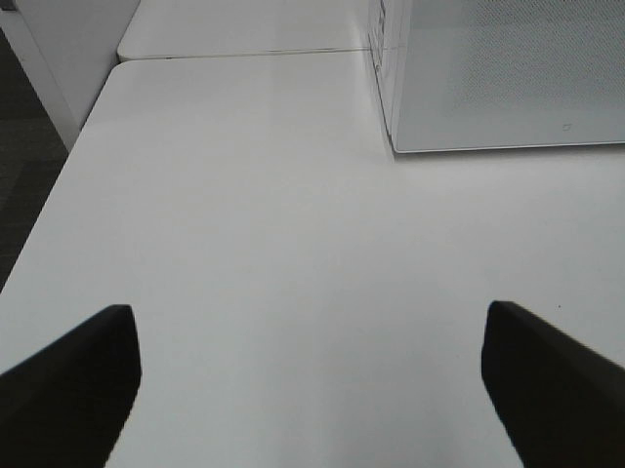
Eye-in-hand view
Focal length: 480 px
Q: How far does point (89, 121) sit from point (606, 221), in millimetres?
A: approx 570 mm
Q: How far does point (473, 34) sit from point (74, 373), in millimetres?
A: approx 401 mm
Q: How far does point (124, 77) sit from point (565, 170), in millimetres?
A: approx 551 mm
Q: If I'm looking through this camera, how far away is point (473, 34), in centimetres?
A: Maybe 40.3 cm.
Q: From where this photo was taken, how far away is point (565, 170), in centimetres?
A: The camera is 48.3 cm from point (565, 170).
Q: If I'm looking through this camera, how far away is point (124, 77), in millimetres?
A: Roughly 655 mm from the viewpoint.
